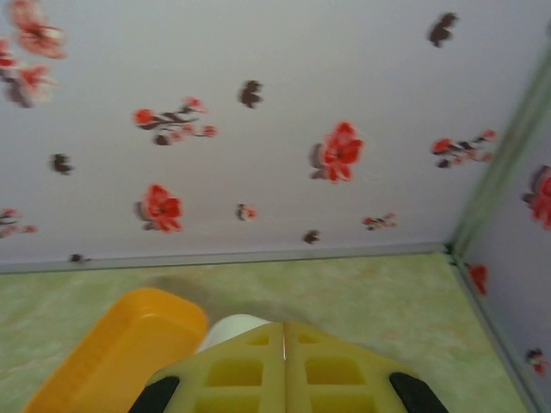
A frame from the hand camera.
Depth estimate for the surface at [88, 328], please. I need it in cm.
56.3 cm

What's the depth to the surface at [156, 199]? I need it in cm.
60.0 cm

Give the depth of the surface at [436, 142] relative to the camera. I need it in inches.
21.8 in

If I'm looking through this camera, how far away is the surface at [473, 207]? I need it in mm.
637 mm

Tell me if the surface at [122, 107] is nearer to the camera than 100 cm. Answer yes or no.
yes

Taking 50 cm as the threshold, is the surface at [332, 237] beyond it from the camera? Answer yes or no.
yes

